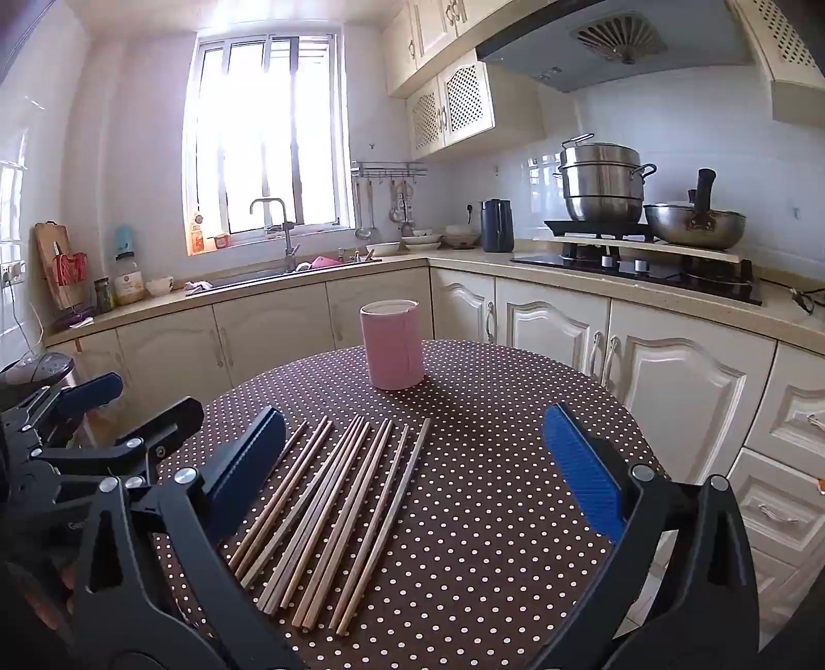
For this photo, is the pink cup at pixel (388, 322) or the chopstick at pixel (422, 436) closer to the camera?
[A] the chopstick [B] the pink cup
A
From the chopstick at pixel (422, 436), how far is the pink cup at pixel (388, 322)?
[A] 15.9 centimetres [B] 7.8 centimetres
A
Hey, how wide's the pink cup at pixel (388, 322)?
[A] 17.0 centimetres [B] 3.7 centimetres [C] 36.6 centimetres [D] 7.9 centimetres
D
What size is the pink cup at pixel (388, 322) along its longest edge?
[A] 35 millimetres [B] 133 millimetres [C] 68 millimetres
B
